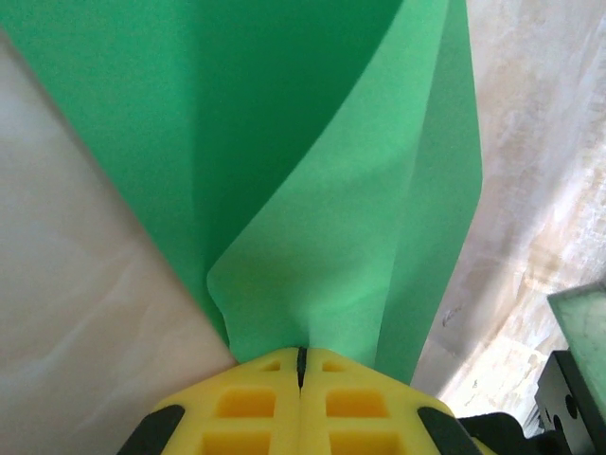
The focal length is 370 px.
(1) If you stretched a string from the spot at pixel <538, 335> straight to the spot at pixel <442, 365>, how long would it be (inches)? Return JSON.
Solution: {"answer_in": 5.4}
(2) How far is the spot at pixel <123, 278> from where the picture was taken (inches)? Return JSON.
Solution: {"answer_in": 2.4}
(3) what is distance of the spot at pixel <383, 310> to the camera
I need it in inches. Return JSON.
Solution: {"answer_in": 4.5}
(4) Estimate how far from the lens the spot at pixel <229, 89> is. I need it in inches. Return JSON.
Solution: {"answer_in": 2.5}
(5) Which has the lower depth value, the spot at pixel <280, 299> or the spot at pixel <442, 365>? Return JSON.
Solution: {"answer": "spot at pixel <280, 299>"}
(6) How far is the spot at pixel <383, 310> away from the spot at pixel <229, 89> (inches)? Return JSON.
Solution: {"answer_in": 3.2}
